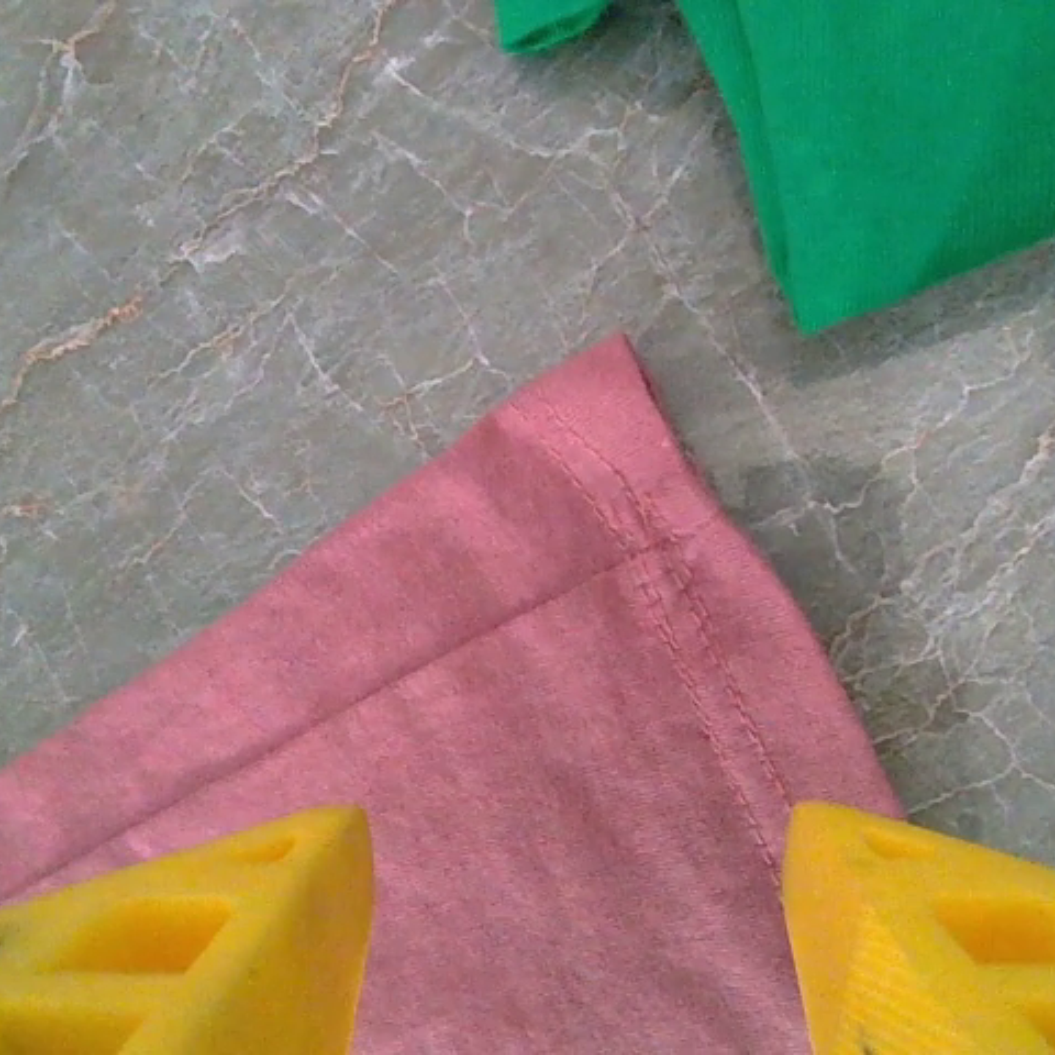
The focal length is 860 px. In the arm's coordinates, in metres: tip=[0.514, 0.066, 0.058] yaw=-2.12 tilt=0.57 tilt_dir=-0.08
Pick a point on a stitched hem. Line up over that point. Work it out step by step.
Stitched hem: pixel (689, 607)
Where the gripper would land: (641, 769)
Offset right in the picture ≈ 0.006 m
Offset up in the picture ≈ 0.024 m
Picture right, in the arm's axes = (cos(yaw), sin(yaw)) = (cos(-2.12), sin(-2.12)) = (-0.522, -0.853)
Picture up, in the arm's axes = (-sin(yaw), cos(yaw)) = (0.853, -0.522)
Move = offset right × picture right + offset up × picture up = 0.006 × (-0.522, -0.853) + 0.024 × (0.853, -0.522) = (0.017, -0.018) m
Goal = tip + move = (0.514, 0.066) + (0.017, -0.018) = (0.531, 0.048) m
Length of the move = √(0.017² + (-0.018)²) = 0.025 m
Lined up before moving (within 0.02 m)? 0.025 ≥ 0.02, so no
